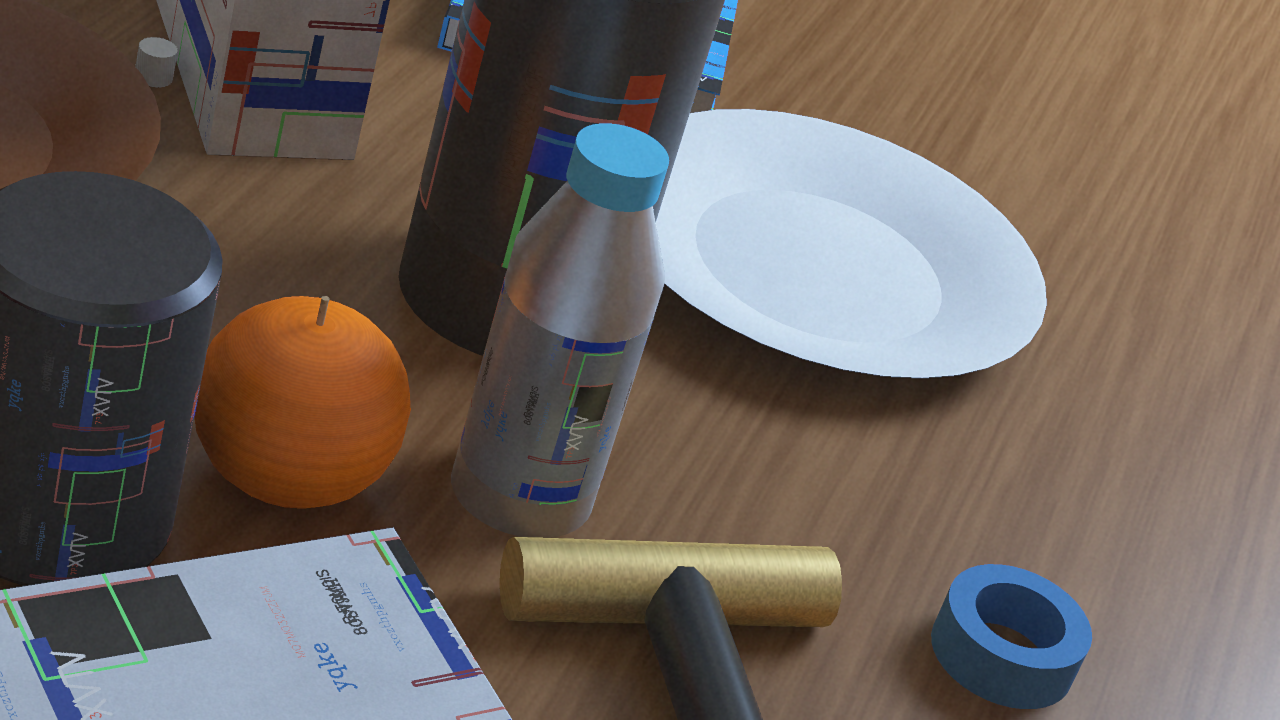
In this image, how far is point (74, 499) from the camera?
2.417 feet

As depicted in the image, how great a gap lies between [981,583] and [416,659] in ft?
0.774

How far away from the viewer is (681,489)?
0.881m

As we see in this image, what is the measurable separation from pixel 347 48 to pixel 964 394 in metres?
0.274

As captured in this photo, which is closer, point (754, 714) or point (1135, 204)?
point (754, 714)

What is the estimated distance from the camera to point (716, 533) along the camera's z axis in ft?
2.843

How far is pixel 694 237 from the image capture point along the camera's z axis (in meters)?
1.008

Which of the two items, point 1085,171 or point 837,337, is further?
point 1085,171

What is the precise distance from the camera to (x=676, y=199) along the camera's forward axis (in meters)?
1.018

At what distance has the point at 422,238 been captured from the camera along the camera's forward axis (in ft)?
2.993

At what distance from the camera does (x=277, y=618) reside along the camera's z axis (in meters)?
0.696

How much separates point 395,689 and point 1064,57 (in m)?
0.661

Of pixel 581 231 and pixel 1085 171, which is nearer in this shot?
pixel 581 231

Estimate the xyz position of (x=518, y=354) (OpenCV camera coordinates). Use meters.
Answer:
(-0.039, -0.002, 0.801)

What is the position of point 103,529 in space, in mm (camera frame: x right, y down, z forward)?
(-161, 51, 748)

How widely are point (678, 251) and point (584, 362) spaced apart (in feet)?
0.649

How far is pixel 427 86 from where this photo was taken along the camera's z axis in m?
1.057

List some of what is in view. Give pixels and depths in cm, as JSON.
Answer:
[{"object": "bottle", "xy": [566, 341], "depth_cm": 79.1}, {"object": "can", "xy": [97, 370], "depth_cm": 70.9}]
